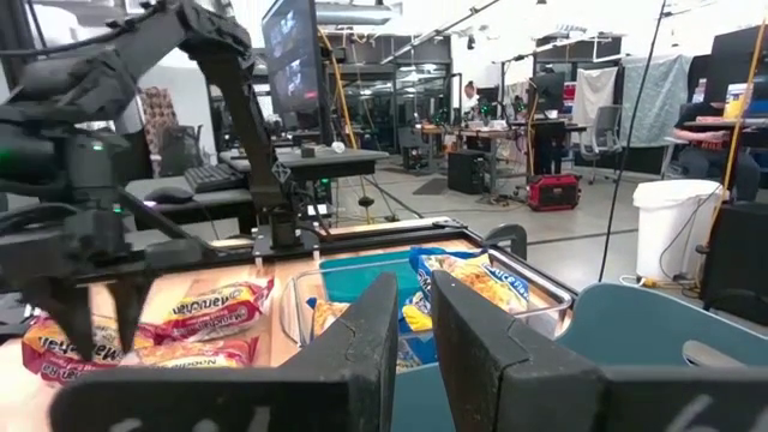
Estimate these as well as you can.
Give the sideways, vertical and forward/back distances from the fingertips to the red Maruchan packet seen at column 52, row 360.
Options: 32.7 centimetres to the right, 20.2 centimetres up, 20.1 centimetres forward | 32.7 centimetres to the left, 20.2 centimetres down, 20.1 centimetres forward | 32.7 centimetres to the left, 20.2 centimetres up, 20.1 centimetres forward | 32.7 centimetres to the right, 20.2 centimetres down, 20.1 centimetres forward
-> 32.7 centimetres to the left, 20.2 centimetres down, 20.1 centimetres forward
